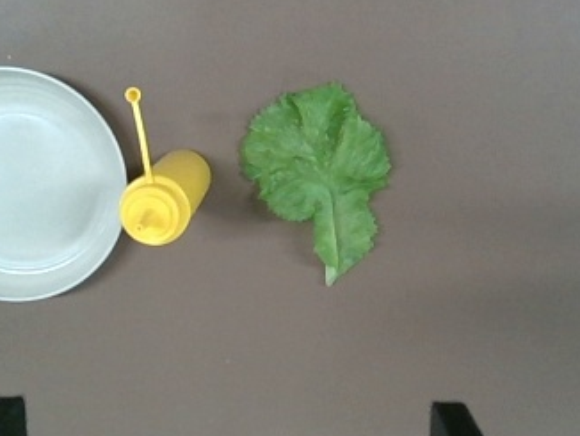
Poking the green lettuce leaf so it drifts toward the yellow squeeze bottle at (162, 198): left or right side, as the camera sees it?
right
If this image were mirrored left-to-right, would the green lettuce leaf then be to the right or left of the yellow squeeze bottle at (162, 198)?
left
